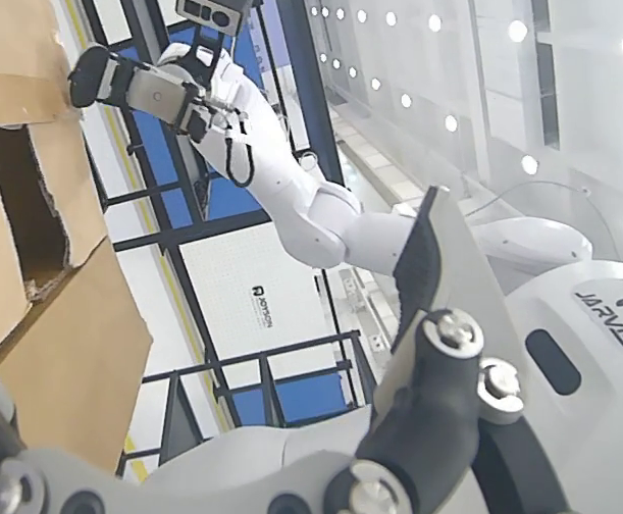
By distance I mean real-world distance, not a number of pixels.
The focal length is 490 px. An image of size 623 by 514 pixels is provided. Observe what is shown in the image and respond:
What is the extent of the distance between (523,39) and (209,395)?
170.73 inches

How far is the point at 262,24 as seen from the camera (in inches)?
115.94

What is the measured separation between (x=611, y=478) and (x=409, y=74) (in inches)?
249.11

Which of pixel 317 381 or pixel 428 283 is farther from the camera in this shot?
pixel 317 381

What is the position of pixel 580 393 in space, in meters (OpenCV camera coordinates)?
(0.195, 0.097, 0.427)

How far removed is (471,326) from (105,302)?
352 mm

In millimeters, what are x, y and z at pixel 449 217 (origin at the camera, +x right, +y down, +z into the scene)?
(31, -9, 120)

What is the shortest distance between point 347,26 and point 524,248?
5992 millimetres

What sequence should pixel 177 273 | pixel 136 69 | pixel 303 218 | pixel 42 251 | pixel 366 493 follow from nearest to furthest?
pixel 366 493
pixel 42 251
pixel 136 69
pixel 303 218
pixel 177 273

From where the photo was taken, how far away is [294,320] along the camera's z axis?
12.148 feet

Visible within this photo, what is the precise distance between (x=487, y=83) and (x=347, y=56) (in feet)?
5.43

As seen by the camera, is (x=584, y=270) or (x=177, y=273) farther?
(x=177, y=273)

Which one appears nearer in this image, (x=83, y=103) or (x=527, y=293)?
(x=83, y=103)

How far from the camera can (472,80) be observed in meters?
5.50

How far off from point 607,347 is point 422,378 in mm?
407

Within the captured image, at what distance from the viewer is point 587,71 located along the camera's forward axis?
4777 mm

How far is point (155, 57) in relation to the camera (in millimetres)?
988

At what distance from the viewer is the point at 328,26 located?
231.50 inches

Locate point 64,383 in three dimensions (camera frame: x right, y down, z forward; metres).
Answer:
(-0.150, 0.081, 0.290)

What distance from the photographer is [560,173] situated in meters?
5.42

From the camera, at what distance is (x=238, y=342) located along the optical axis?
3.71 meters

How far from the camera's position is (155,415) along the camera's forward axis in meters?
2.56

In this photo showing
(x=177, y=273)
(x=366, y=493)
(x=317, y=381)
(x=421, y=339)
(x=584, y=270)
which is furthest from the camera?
(x=317, y=381)
